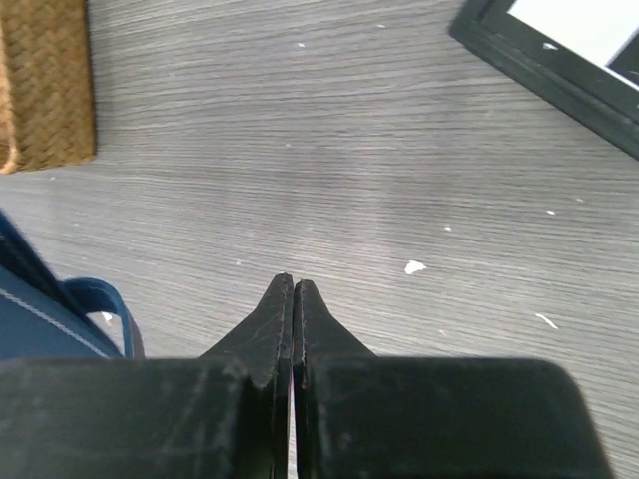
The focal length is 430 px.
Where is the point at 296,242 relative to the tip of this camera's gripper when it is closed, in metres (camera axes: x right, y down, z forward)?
(-0.005, -0.015, 0.109)

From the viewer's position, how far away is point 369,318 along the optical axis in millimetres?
246

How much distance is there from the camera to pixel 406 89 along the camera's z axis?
0.209 meters

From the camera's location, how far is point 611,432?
7.90 inches

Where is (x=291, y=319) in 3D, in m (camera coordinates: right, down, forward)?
(-0.007, 0.019, 0.105)

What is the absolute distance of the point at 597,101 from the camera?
0.470 feet

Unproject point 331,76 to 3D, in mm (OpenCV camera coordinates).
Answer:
(6, -85, 225)

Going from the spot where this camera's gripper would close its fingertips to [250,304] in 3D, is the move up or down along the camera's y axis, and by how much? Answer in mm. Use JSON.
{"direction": "down", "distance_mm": 26}

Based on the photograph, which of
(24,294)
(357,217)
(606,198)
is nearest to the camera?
(24,294)

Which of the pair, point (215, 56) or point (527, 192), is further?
point (215, 56)

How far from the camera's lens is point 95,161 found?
0.329m

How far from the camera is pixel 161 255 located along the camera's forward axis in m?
0.317

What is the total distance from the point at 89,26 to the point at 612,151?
328 mm

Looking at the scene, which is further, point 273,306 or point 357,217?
point 357,217

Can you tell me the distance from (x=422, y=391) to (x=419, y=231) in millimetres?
193

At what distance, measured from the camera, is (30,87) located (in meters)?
0.270

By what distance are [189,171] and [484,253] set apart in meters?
0.190

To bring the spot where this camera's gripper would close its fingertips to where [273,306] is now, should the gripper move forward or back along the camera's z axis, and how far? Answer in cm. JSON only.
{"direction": "back", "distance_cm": 3.5}

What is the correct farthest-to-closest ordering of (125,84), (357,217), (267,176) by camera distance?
(125,84) → (267,176) → (357,217)

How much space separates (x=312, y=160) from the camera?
241mm

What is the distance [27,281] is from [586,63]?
0.180 meters

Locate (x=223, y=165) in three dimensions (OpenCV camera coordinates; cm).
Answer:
(-6.1, -4.7, 27.1)

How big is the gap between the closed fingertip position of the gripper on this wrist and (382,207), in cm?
9.5

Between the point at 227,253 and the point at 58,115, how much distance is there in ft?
0.501

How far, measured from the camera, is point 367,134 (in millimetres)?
223

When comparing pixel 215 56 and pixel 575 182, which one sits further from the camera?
pixel 215 56

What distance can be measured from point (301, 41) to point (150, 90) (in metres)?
0.119
